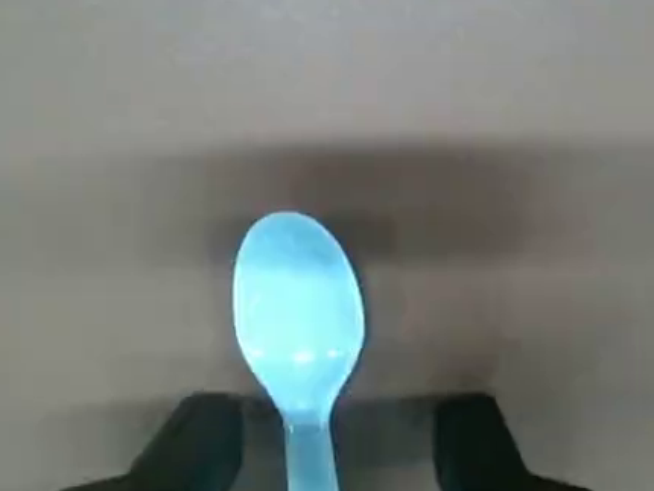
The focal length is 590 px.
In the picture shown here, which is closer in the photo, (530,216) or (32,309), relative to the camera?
(530,216)

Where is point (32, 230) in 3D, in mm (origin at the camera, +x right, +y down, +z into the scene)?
(-75, -4, 158)

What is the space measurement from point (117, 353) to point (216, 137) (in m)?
0.066

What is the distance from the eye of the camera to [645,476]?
15.9cm

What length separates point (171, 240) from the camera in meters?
0.154

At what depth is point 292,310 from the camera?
0.143m

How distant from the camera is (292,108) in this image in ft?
0.463

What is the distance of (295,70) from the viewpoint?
0.454 feet

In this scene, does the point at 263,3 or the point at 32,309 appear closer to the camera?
the point at 263,3

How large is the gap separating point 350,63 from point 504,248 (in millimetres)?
59

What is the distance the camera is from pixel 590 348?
15.0 centimetres

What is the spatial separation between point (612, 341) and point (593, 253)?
1.00 inches

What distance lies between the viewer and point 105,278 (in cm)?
16.0

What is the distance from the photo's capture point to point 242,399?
0.540 feet

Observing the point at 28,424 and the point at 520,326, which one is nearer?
the point at 520,326

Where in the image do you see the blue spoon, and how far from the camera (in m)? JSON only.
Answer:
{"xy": [298, 319], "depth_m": 0.144}

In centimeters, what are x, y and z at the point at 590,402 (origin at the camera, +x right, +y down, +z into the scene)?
(7.2, 4.3, 15.4)
